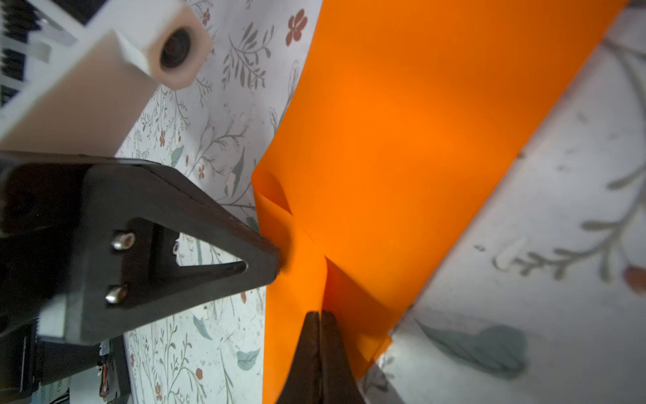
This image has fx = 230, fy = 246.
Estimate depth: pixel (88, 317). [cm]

9cm

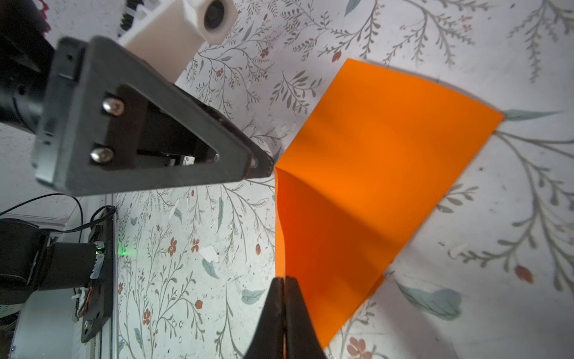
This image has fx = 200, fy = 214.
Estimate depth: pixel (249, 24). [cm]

29cm

